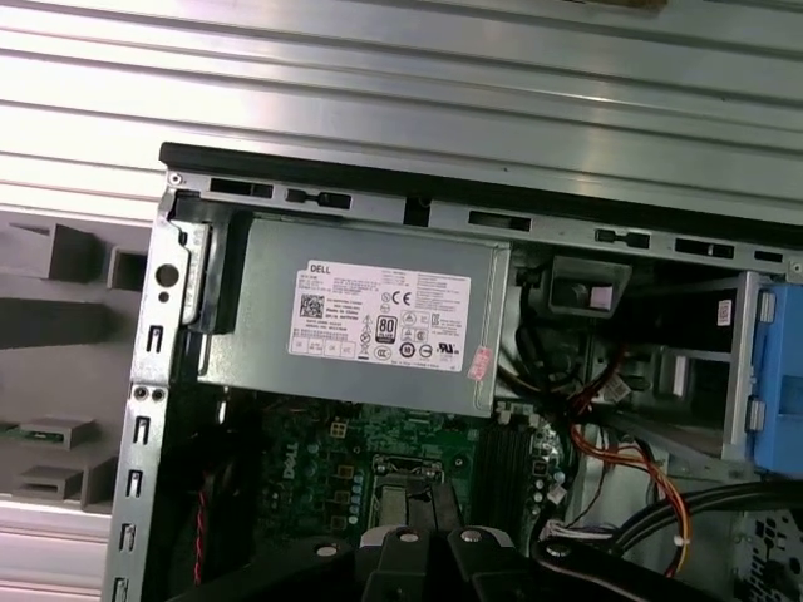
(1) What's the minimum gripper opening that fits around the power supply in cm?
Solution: 7.7
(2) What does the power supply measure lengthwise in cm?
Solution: 11.8
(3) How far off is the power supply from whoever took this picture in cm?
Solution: 22.2
